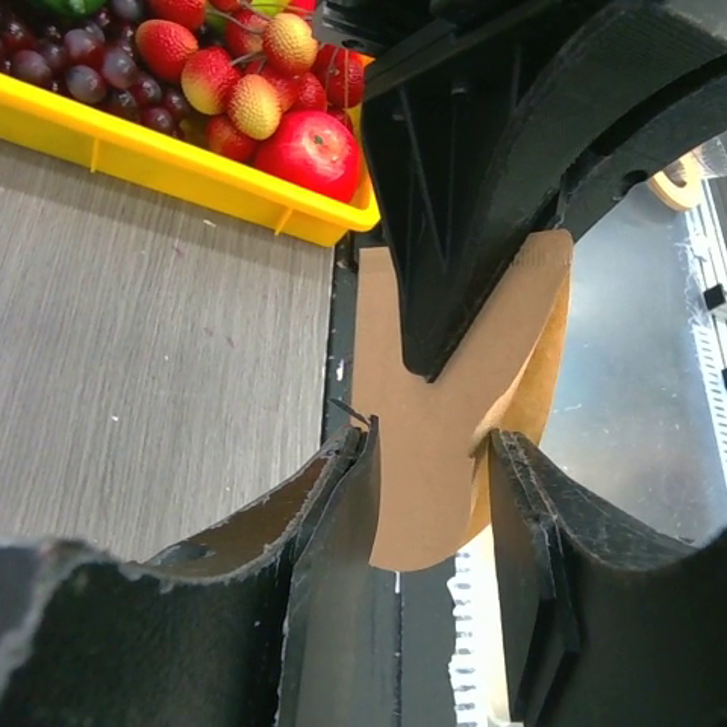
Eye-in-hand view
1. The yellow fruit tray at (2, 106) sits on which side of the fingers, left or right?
left
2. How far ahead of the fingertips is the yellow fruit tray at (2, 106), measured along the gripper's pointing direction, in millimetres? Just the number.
253
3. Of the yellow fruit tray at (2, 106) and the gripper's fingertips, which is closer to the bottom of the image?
the gripper's fingertips
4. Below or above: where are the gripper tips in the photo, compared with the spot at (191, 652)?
above
